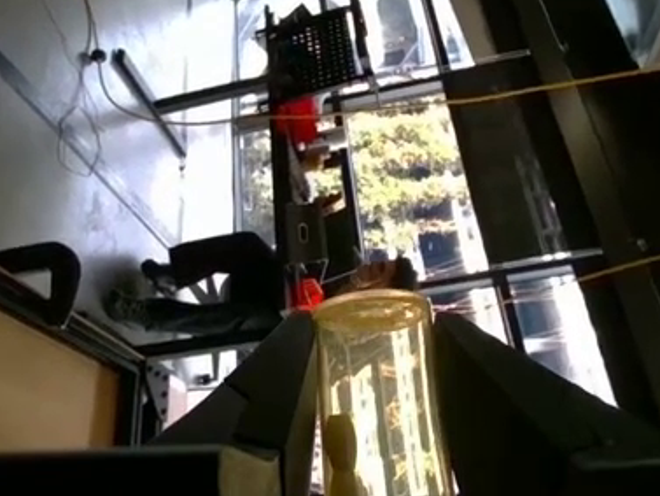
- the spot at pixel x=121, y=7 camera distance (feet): 7
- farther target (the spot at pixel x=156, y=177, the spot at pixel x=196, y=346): spot at pixel x=156, y=177
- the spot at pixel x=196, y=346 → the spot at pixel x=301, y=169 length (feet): 2
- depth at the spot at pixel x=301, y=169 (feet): 6
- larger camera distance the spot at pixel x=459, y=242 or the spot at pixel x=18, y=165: spot at pixel x=459, y=242
